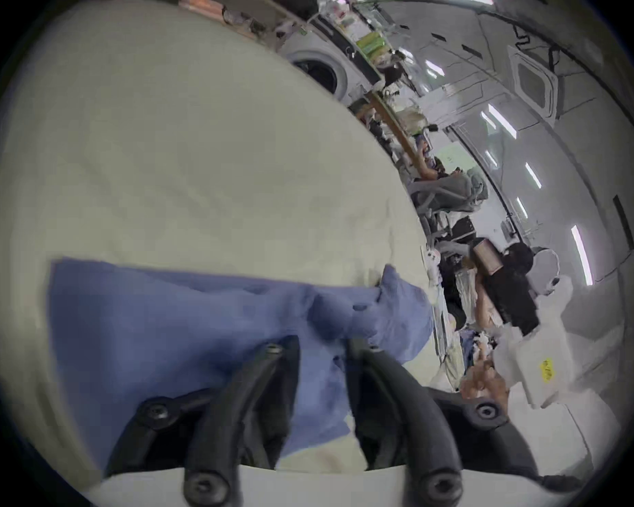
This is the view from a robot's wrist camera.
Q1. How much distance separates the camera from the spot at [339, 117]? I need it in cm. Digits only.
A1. 56.0

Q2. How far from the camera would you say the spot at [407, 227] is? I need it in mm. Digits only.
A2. 604

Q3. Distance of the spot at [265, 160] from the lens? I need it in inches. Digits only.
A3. 7.9

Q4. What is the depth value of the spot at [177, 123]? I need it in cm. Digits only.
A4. 12.4

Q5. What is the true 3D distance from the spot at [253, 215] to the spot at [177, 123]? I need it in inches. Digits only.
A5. 4.8

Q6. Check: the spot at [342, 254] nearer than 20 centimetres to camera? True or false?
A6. false

